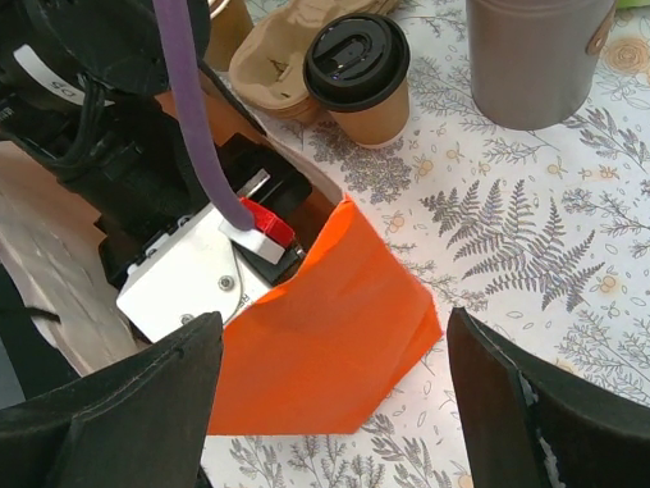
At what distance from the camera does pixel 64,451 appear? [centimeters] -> Roughly 6.6 cm from the viewpoint.
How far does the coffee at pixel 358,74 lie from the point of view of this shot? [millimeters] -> The camera is 394 mm from the coffee at pixel 358,74.
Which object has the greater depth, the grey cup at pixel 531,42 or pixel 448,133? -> Pixel 448,133 is farther.
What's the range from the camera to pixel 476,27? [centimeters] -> About 37.2 cm from the camera.
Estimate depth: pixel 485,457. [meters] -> 0.110 m from the camera.
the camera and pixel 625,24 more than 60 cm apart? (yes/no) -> No.
